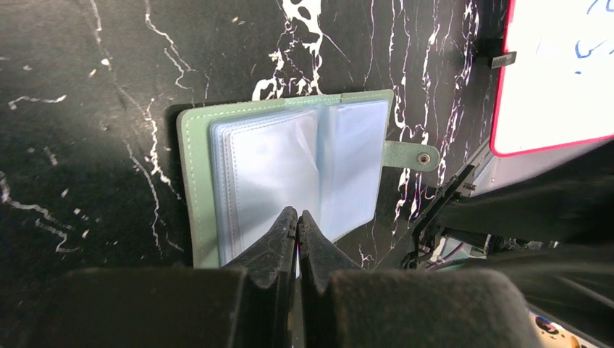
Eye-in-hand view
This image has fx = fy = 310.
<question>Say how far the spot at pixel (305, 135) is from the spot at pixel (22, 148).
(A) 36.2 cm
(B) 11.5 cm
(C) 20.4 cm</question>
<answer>(B)</answer>
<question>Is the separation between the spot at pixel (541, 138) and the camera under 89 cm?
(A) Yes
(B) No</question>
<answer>(A)</answer>
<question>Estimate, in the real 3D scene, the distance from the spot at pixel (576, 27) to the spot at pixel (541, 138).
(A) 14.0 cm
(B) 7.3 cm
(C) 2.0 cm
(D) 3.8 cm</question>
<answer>(A)</answer>
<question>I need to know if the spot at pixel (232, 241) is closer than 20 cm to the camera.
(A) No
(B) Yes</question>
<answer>(B)</answer>
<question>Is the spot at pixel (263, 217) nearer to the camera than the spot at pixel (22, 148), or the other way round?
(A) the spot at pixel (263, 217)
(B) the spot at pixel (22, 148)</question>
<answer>(B)</answer>
